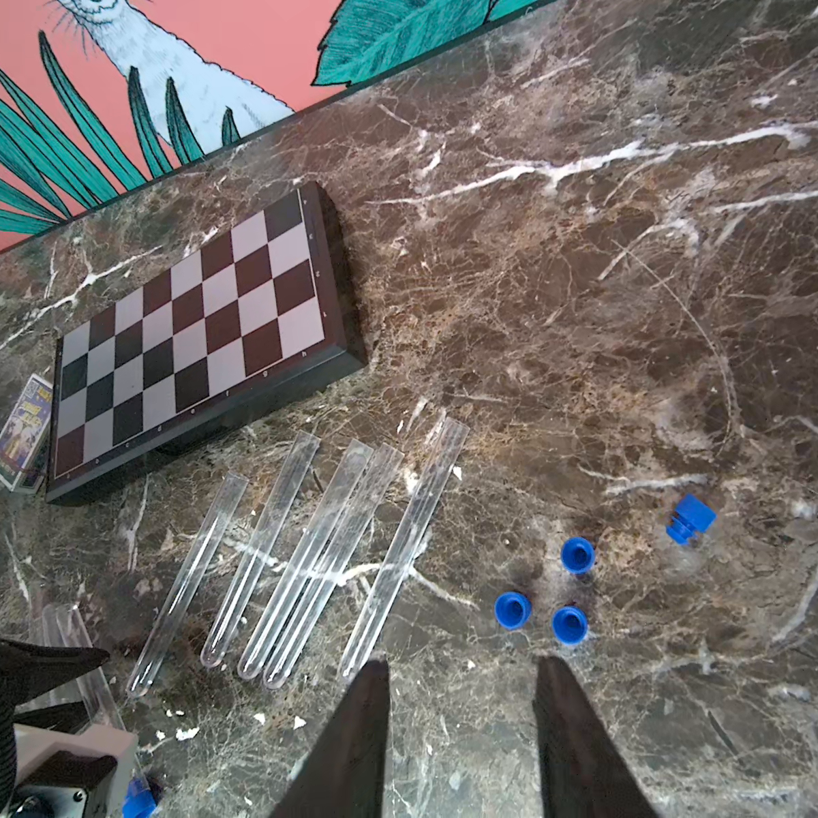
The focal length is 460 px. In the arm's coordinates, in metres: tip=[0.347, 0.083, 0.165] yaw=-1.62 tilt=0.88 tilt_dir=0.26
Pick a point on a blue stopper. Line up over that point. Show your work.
Blue stopper: pixel (513, 603)
Spot straight below the gripper: (564, 637)
Error right in the image ~ -0.023 m
Error up in the image ~ 0.015 m
Image right, in the arm's axes = (cos(yaw), sin(yaw)) = (cos(-1.62), sin(-1.62)) = (-0.049, -0.999)
Image up, in the arm's axes = (-sin(yaw), cos(yaw)) = (0.999, -0.049)
Move = error right * image right + error up * image up = -0.023 * (-0.049, -0.999) + 0.015 * (0.999, -0.049) = (0.016, 0.022) m
Target = tip + move = (0.347, 0.083) + (0.016, 0.022) = (0.363, 0.105) m
Distance to move = sqrt(0.016**2 + 0.022**2) = 0.027 m
Lined up already (within 0.02 m)? 0.027 >= 0.02, so no
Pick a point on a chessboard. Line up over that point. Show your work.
Chessboard: pixel (232, 336)
Spot straight below the gripper: (564, 637)
Error right in the image ~ -0.216 m
Error up in the image ~ 0.183 m
Image right, in the arm's axes = (cos(yaw), sin(yaw)) = (cos(-1.62), sin(-1.62)) = (-0.049, -0.999)
Image up, in the arm's axes = (-sin(yaw), cos(yaw)) = (0.999, -0.049)
Move = error right * image right + error up * image up = -0.216 * (-0.049, -0.999) + 0.183 * (0.999, -0.049) = (0.193, 0.207) m
Target = tip + move = (0.347, 0.083) + (0.193, 0.207) = (0.540, 0.290) m
Distance to move = sqrt(0.193**2 + 0.207**2) = 0.283 m
Lined up already (within 0.02 m)? 0.283 >= 0.02, so no
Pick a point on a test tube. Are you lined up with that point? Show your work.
Test tube: pixel (227, 498)
Spot straight below the gripper: (564, 637)
Error right in the image ~ -0.232 m
Error up in the image ~ 0.080 m
Image right, in the arm's axes = (cos(yaw), sin(yaw)) = (cos(-1.62), sin(-1.62)) = (-0.049, -0.999)
Image up, in the arm's axes = (-sin(yaw), cos(yaw)) = (0.999, -0.049)
Move = error right * image right + error up * image up = -0.232 * (-0.049, -0.999) + 0.080 * (0.999, -0.049) = (0.091, 0.228) m
Target = tip + move = (0.347, 0.083) + (0.091, 0.228) = (0.438, 0.311) m
Distance to move = sqrt(0.091**2 + 0.228**2) = 0.245 m
Lined up (within 0.02 m)? 0.245 >= 0.02, so no
